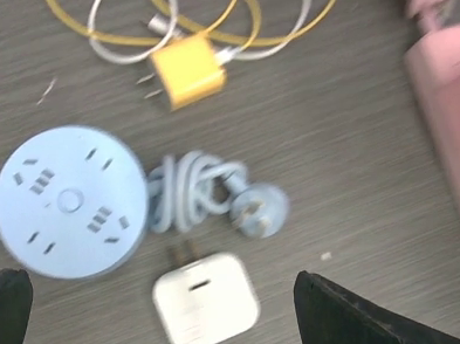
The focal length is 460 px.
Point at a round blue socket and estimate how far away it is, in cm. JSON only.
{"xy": [70, 190], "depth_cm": 29.7}
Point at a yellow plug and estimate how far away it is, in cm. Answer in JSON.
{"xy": [187, 67], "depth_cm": 32.1}
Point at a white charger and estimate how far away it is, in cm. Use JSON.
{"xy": [206, 301], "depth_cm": 31.3}
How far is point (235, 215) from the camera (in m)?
0.323
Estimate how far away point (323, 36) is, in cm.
36.6
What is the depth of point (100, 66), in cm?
34.4
